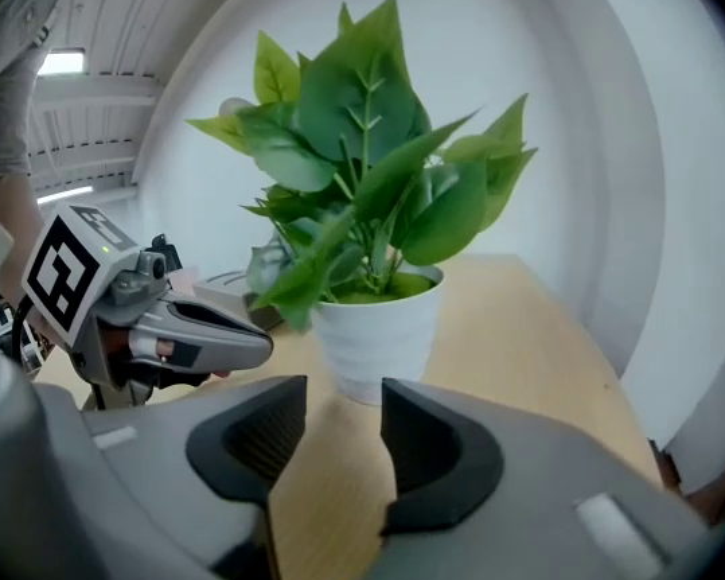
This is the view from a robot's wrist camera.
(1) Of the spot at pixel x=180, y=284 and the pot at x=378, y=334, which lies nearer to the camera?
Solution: the pot at x=378, y=334
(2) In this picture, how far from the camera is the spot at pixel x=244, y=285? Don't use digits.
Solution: three hundred one millimetres
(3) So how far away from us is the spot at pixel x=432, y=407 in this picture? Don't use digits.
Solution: sixty-eight millimetres
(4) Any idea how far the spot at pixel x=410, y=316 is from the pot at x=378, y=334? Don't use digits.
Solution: twenty-two millimetres
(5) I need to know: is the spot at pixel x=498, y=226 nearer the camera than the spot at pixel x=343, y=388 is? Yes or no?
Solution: no
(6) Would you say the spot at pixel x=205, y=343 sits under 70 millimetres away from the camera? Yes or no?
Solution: no
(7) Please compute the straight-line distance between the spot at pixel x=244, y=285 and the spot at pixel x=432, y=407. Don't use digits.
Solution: three hundred twenty-four millimetres
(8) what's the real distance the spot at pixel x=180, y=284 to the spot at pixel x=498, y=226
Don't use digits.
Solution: eight hundred seventy-eight millimetres
